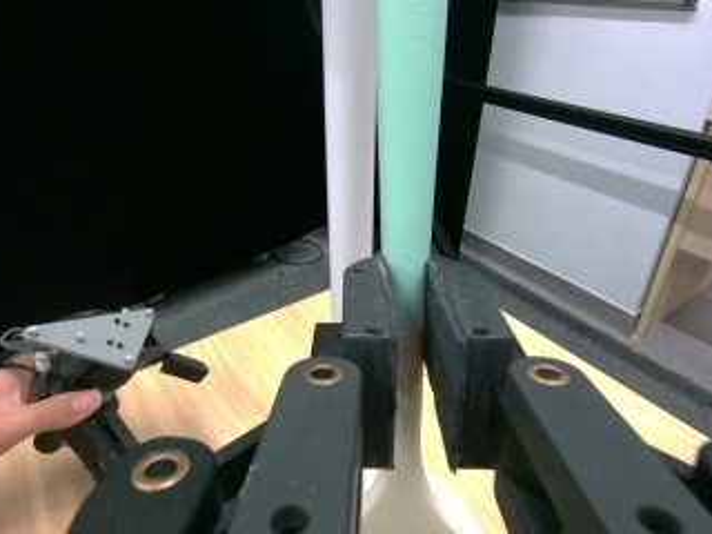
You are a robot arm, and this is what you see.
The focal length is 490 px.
What's the range from the camera to the spot at pixel x=448, y=397? A rough figure will do.
around 84 millimeters

What is the depth value of the spot at pixel x=479, y=192? A rough figure will do.
around 1874 millimeters

Which is further into the scene, the spot at pixel x=419, y=345 or the spot at pixel x=477, y=381?
the spot at pixel x=419, y=345

Any idea how far the spot at pixel x=448, y=397 is from the spot at pixel x=477, y=381? A rough figure will do.
around 10 millimeters

The spot at pixel x=321, y=303 vs the spot at pixel x=301, y=274: is the first one farther from the camera? Reply YES or NO.
NO

Please estimate how far the spot at pixel x=419, y=345 lies from the spot at pixel x=288, y=85. A rough figure will do.
around 1610 millimeters

